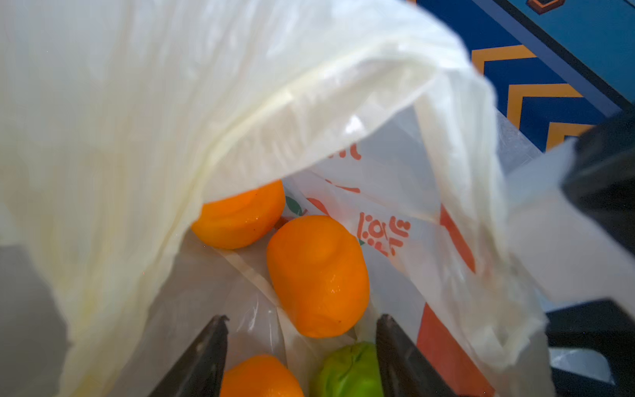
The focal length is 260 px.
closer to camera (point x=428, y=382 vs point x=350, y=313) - Point x=428, y=382
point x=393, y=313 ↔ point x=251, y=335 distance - 0.108 m
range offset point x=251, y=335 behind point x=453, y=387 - 0.062 m
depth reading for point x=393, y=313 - 0.209 m
